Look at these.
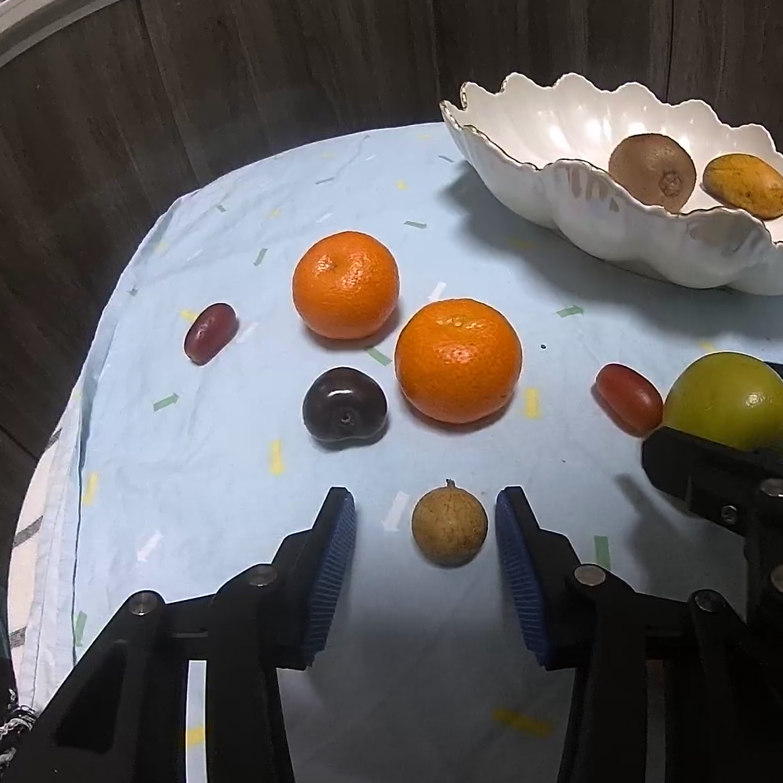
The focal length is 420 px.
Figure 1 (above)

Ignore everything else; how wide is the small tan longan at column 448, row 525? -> I'd say 23 mm.
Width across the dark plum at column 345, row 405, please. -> It measures about 30 mm.
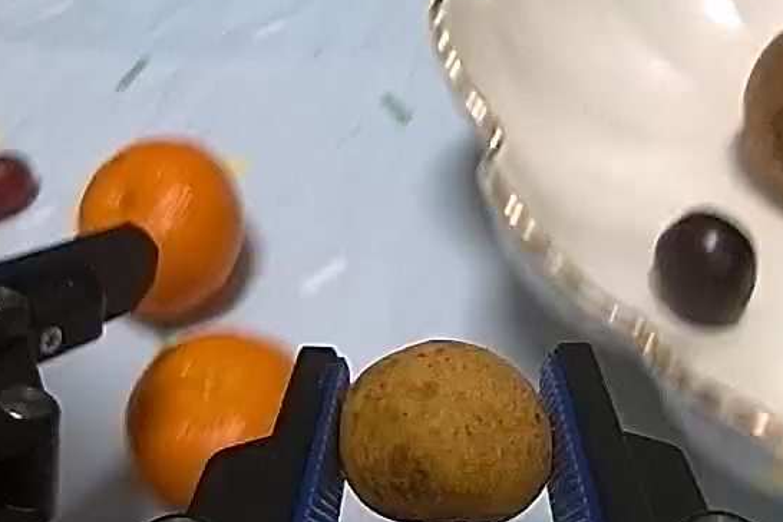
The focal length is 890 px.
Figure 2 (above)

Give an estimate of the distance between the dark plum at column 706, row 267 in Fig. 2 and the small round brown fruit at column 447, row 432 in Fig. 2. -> My estimate is 122 mm.
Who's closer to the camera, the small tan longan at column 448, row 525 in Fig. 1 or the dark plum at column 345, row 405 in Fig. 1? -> The small tan longan is nearer the lens.
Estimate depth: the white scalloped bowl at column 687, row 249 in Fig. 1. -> The camera is 137 mm from the white scalloped bowl at column 687, row 249 in Fig. 1.
